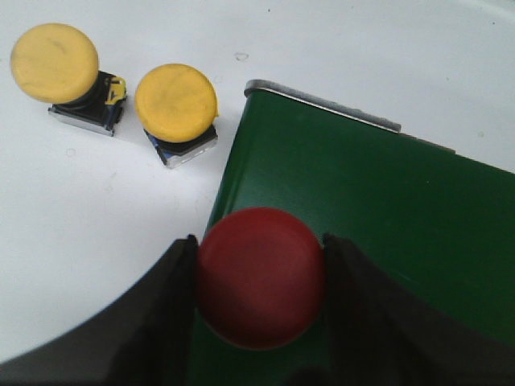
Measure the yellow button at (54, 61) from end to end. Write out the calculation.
Actual size ~ 3.7 cm
Endpoints: (54, 23), (54, 103)
Size in the image = 103 - 23 = 80 px
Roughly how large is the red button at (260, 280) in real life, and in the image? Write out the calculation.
Actual size ~ 4.1 cm
Endpoints: (260, 207), (260, 348)
Size in the image = 348 - 207 = 141 px
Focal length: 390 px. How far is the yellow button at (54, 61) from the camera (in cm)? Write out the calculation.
Depth = focal length * actual size / size in the image = 390 * 3.7 / 80 = 18.0 cm
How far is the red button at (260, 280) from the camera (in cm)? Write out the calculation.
Depth = focal length * actual size / size in the image = 390 * 4.1 / 141 = 11.3 cm
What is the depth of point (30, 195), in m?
0.240
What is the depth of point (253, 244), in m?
0.115
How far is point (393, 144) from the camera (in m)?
0.203
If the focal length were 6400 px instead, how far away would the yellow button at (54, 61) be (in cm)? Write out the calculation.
Depth = focal length * actual size / size in the image = 6400 * 3.7 / 80 = 296.0 cm
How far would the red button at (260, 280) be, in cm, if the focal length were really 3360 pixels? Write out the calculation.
Depth = focal length * actual size / size in the image = 3360 * 4.1 / 141 = 97.7 cm
